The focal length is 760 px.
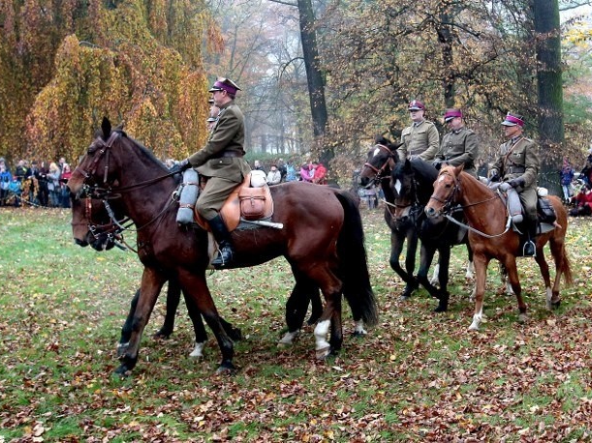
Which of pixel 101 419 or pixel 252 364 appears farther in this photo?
pixel 252 364

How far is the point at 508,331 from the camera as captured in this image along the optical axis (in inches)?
373

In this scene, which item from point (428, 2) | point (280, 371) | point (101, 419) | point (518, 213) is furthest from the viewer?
point (428, 2)

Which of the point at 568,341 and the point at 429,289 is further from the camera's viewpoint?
the point at 429,289

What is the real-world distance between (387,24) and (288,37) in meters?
29.0

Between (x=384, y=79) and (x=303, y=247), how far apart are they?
17.1 m

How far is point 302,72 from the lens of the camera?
4298cm

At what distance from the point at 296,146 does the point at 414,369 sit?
54.3 meters

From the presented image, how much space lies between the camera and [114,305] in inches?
453

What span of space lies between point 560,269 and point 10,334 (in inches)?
300

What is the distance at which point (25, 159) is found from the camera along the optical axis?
24.4 meters

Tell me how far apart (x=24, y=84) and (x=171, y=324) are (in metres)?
17.9

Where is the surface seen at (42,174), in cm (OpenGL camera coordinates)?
(-919, 170, -2720)

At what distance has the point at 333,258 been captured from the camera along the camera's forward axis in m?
8.81

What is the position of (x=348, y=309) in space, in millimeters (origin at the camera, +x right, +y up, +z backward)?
(743, -1246, -10749)

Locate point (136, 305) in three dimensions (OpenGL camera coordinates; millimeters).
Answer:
(-1870, -980, -8805)

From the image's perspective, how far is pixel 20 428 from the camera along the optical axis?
21.3 feet

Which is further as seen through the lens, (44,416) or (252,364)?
(252,364)

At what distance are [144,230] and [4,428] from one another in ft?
8.38

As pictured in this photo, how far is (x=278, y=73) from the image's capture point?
40552 mm

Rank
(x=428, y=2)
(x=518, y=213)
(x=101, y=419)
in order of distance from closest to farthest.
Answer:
(x=101, y=419) < (x=518, y=213) < (x=428, y=2)

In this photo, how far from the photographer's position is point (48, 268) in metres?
14.5

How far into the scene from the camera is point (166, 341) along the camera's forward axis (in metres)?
9.40
